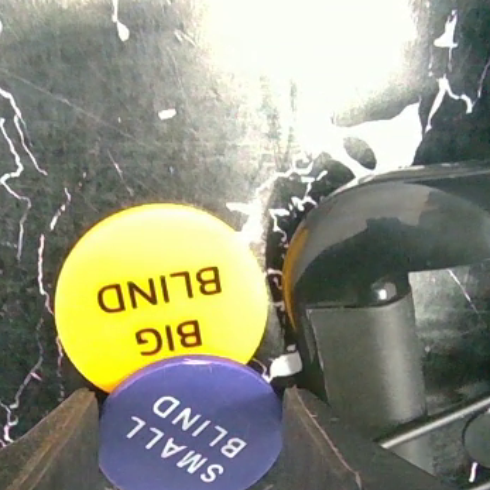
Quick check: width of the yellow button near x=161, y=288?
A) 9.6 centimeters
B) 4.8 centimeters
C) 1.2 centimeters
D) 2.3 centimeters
B
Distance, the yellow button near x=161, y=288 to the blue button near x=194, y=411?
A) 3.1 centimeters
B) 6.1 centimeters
A
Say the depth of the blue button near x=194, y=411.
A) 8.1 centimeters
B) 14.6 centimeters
B
